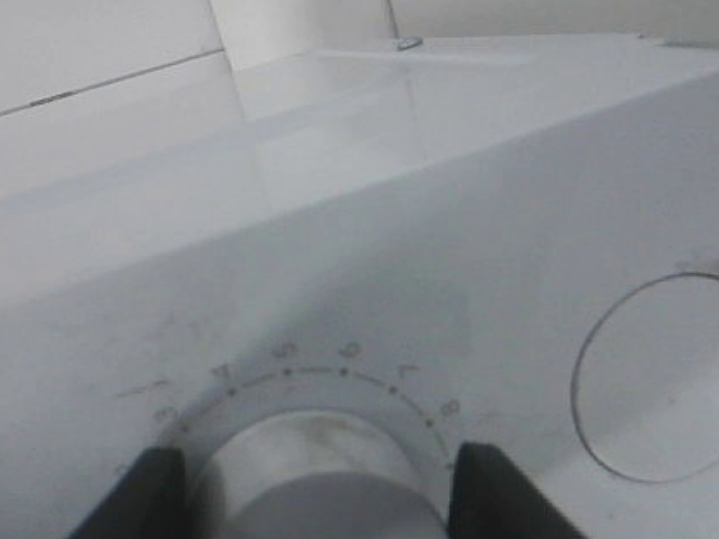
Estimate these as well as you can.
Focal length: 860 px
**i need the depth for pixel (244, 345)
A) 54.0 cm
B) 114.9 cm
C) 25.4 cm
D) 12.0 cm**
D

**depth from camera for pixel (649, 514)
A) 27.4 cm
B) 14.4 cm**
B

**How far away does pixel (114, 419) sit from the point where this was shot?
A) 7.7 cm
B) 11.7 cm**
B

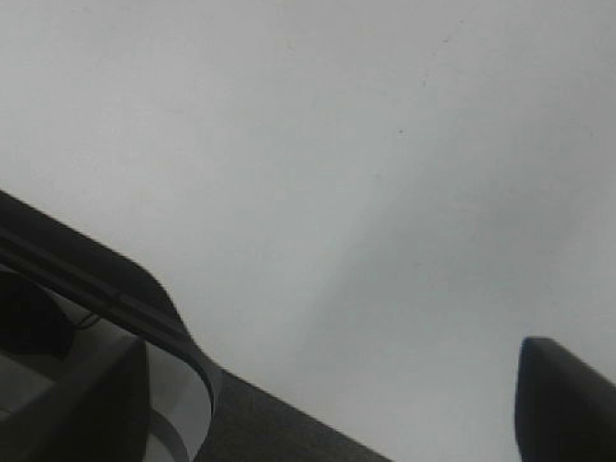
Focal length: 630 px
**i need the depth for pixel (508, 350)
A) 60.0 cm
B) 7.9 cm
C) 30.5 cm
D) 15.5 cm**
C

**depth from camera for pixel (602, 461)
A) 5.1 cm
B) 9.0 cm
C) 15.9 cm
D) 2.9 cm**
B

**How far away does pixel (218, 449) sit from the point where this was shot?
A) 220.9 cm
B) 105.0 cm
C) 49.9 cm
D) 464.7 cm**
B

